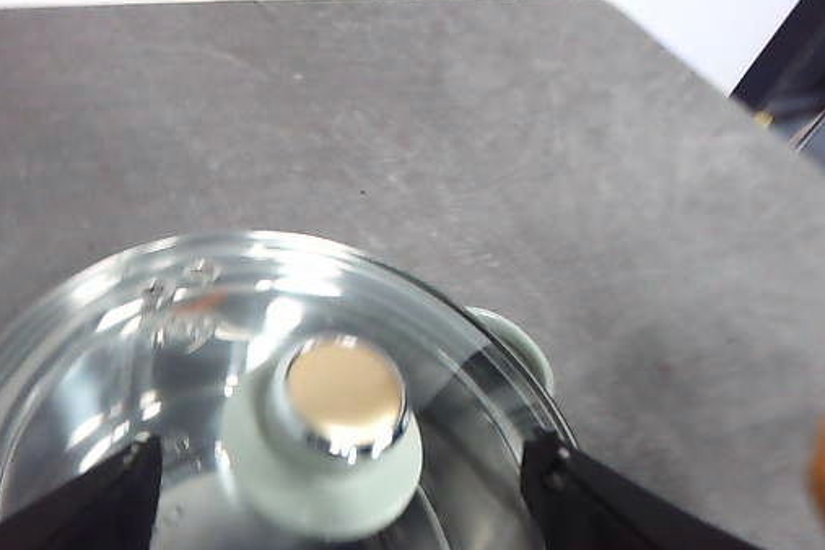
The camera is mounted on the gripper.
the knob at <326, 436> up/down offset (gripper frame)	4.4cm down.
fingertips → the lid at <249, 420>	12.0cm.
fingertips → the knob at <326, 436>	9.3cm.
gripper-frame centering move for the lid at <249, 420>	3.2cm left; 5.1cm down.
